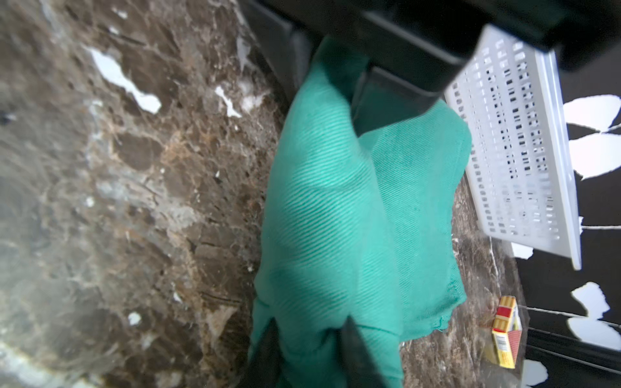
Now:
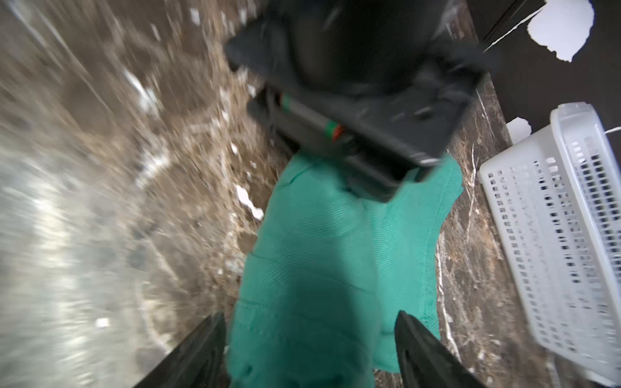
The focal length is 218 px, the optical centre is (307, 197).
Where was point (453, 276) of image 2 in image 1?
hidden
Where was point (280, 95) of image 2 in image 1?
moved
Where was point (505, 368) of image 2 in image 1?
[461, 260]
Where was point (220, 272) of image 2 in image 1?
[88, 201]
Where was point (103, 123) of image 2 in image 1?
out of view
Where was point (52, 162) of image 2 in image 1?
out of view
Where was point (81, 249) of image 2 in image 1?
out of view
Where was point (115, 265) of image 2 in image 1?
out of view
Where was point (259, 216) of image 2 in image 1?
[153, 106]
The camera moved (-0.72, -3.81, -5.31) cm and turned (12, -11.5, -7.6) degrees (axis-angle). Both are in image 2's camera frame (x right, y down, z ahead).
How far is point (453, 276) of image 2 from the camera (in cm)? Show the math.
In image 1: hidden, so can't triangulate
Depth ≈ 26.6 cm
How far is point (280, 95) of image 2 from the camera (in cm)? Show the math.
In image 1: it moved, so can't triangulate
Depth ≈ 8.9 cm
